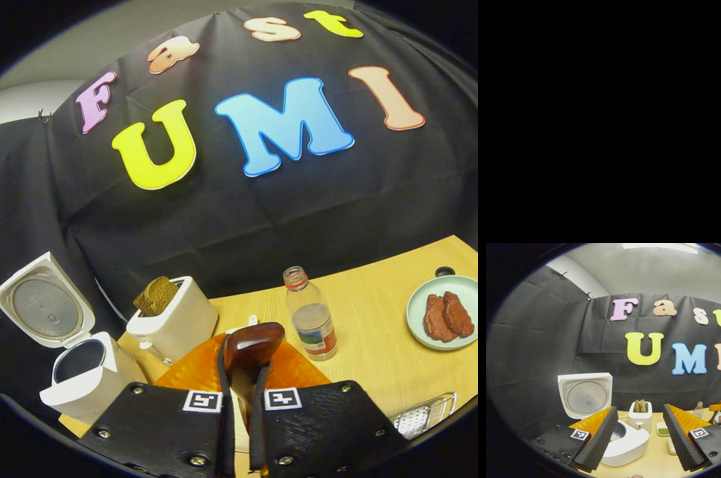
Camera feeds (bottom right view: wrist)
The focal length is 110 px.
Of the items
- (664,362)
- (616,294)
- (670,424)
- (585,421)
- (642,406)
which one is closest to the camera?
(670,424)

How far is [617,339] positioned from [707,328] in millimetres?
942

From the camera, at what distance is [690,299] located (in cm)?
66.2

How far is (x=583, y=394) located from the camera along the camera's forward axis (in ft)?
1.504

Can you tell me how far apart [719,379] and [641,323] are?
3.389 ft

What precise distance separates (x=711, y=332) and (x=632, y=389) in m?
1.042

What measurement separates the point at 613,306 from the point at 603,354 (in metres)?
0.641

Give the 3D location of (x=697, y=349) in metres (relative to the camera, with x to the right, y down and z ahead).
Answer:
(0.820, -0.121, 0.649)

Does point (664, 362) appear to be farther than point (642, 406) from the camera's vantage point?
Yes

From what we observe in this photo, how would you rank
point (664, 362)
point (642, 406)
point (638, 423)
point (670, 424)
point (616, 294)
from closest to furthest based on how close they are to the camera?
point (670, 424) < point (638, 423) < point (642, 406) < point (664, 362) < point (616, 294)

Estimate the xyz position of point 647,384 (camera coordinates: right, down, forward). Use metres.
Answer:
(0.388, 0.244, 0.843)

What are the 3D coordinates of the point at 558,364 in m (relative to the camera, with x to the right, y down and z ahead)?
(-0.433, 0.042, 0.926)

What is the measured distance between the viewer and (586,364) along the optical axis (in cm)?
106.7

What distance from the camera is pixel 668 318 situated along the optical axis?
0.792 meters

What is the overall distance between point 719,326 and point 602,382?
4.253ft

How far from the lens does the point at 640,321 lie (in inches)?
35.90

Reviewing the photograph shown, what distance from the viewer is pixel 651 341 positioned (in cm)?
85.8

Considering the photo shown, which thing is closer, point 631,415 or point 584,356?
point 631,415

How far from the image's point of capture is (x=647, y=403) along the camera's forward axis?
0.617 metres

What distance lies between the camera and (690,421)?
0.204 feet

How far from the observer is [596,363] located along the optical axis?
1.031 m

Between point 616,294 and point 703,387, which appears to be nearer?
point 703,387

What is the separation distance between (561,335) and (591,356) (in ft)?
1.308
